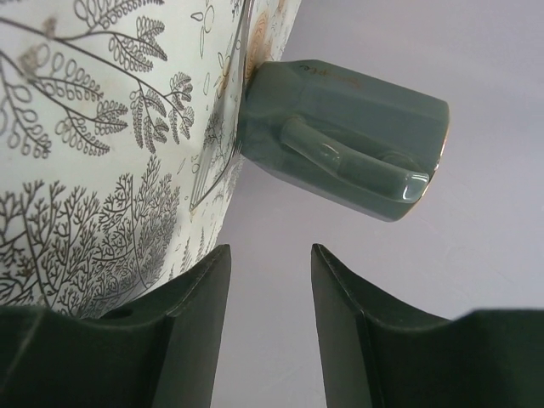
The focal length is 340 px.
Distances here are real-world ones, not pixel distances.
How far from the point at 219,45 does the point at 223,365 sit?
0.300 m

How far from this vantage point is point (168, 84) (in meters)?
0.092

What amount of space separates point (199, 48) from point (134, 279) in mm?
82

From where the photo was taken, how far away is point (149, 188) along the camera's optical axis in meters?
0.104

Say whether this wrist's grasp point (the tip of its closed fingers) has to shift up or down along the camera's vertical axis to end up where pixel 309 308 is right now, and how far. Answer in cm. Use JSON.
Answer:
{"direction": "down", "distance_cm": 8.3}

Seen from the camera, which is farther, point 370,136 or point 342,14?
point 342,14

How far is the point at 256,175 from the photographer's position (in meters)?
0.335

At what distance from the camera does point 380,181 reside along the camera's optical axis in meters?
0.145

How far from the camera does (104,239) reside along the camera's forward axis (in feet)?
0.280

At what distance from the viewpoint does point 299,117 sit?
0.589 feet

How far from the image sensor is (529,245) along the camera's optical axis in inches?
13.70

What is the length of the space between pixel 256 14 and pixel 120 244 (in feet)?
0.412

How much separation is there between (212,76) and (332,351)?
4.10 inches

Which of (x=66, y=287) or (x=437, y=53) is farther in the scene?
(x=437, y=53)

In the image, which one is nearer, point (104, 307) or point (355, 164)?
point (104, 307)

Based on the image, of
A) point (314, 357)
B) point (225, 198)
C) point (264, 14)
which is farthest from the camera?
point (314, 357)

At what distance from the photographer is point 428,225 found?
343 mm

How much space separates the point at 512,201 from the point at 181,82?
377 mm

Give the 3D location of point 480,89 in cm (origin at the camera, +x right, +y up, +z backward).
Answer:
(22.1, 12.5, -35.1)

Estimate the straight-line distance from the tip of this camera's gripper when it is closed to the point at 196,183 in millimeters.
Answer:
48

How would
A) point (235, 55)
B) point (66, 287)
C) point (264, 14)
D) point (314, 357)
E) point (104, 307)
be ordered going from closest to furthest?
point (66, 287) < point (104, 307) < point (235, 55) < point (264, 14) < point (314, 357)

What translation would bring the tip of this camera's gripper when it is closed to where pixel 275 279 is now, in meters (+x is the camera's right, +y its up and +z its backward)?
(0.005, -0.053, -0.187)

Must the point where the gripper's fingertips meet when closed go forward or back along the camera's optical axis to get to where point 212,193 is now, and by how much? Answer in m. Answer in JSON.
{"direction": "forward", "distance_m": 0.055}

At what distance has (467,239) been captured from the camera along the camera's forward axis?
0.345m

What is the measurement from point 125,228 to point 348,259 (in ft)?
0.903

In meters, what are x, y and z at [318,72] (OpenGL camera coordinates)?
(0.026, 0.076, -0.187)

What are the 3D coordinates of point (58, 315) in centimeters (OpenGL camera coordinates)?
(-2.4, -1.2, -3.7)
